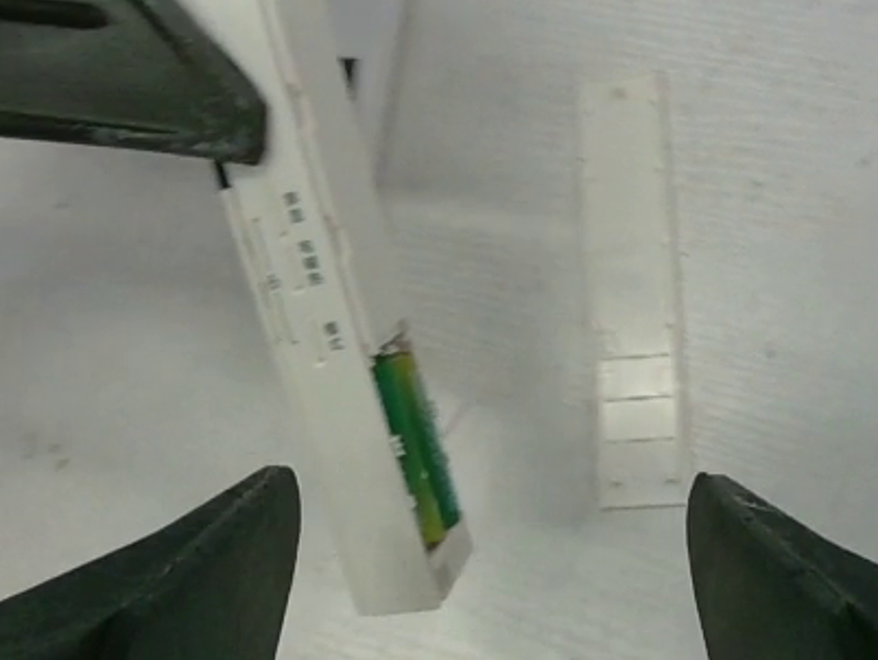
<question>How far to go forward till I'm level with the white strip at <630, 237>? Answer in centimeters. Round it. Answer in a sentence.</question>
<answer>Ignoring sideways offset, the white strip at <630, 237> is ahead of the fingertips along the gripper's axis by 14 cm.</answer>
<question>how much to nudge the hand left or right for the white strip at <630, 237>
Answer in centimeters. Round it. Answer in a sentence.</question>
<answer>The left-right offset of the white strip at <630, 237> with respect to the end effector is 4 cm to the right.</answer>
